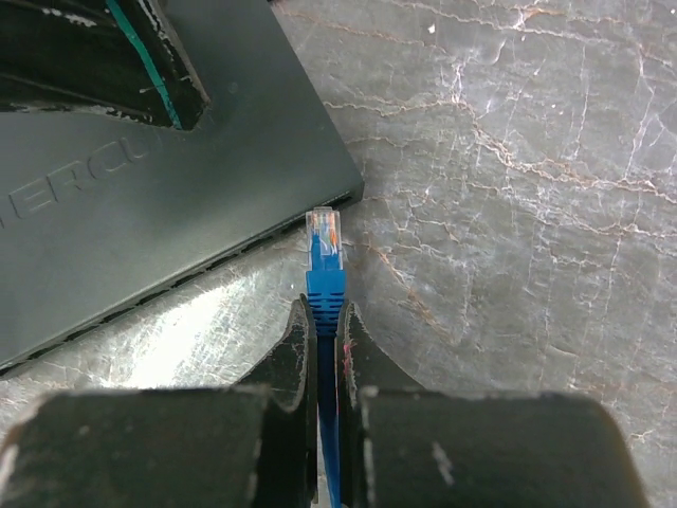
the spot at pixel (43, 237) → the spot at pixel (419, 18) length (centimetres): 17
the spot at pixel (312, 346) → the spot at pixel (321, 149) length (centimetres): 7
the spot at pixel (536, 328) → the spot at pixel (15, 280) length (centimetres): 19
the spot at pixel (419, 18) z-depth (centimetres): 18
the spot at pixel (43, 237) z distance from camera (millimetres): 145
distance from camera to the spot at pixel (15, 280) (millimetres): 144
